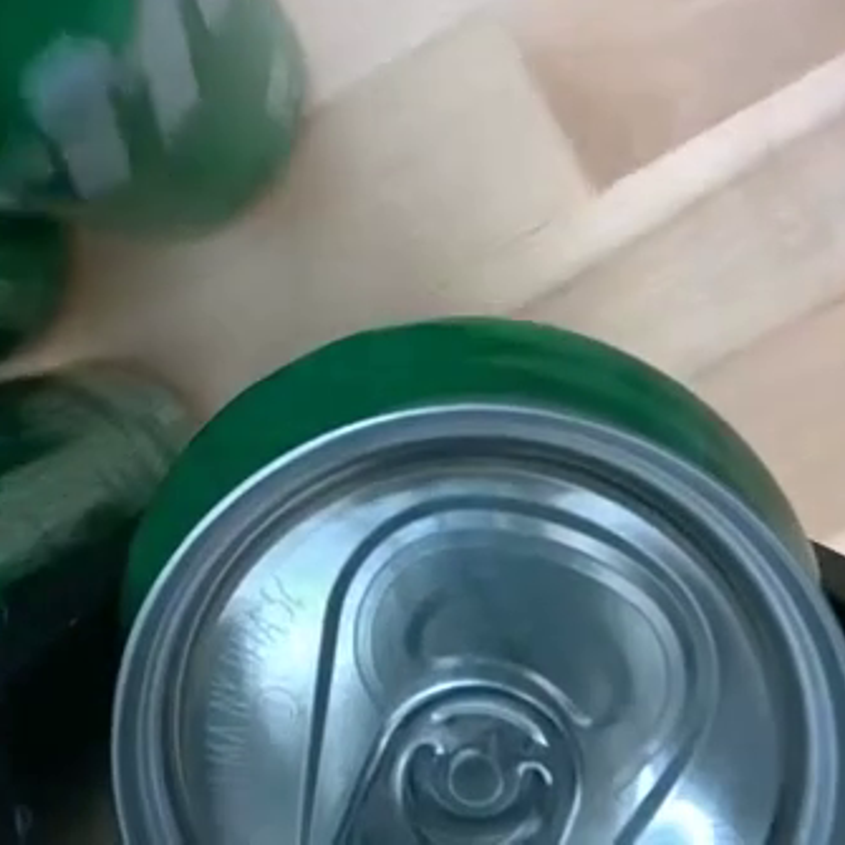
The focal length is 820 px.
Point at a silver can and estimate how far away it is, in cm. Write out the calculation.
Location: (490, 641)
Edge pixels: (137, 623), (836, 623)
Size in the image = 836 - 137 = 699 px
Real size: about 5.8 cm
Distance from the camera = focal length * real size / size in the image = 820 * 5.8 / 699 = 6.8 cm
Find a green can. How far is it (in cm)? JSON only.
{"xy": [3, 71], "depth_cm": 8.1}
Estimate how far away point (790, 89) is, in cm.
17.5
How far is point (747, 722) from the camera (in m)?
0.069
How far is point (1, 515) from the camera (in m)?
0.107
